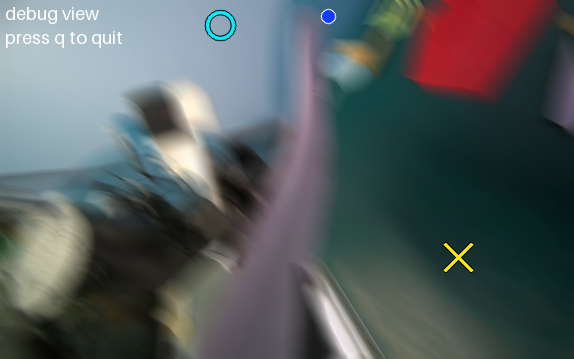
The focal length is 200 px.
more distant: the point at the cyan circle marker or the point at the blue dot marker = point at the blue dot marker
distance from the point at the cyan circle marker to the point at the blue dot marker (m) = 0.291
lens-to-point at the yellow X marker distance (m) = 0.272
